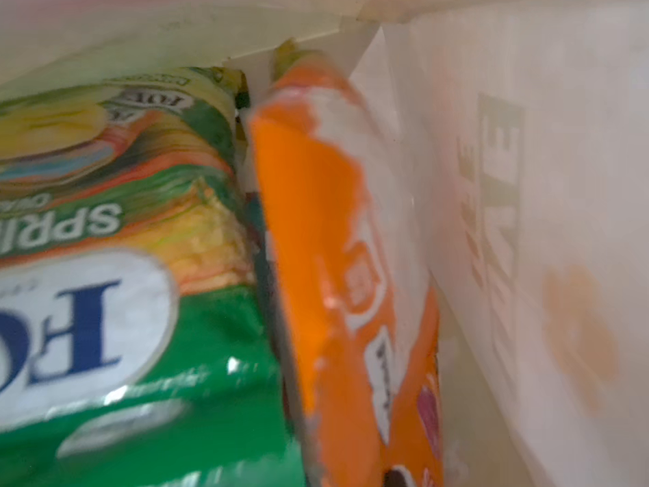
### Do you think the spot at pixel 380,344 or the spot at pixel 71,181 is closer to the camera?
The spot at pixel 380,344, by the look of it.

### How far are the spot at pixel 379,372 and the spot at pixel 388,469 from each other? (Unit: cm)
The distance is about 1.6 centimetres.

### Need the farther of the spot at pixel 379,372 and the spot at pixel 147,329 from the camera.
The farther one is the spot at pixel 147,329.

